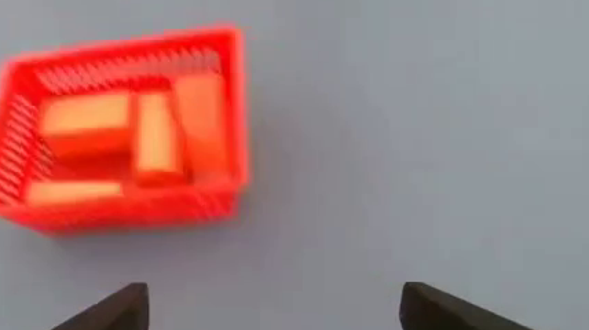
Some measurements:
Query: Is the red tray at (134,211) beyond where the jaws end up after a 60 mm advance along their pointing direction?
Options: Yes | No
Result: Yes
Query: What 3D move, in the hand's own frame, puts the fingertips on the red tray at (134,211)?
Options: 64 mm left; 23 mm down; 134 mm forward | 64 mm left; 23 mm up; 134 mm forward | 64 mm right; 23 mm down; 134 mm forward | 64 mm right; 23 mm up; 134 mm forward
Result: 64 mm left; 23 mm down; 134 mm forward
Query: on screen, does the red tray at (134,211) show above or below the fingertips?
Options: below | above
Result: above
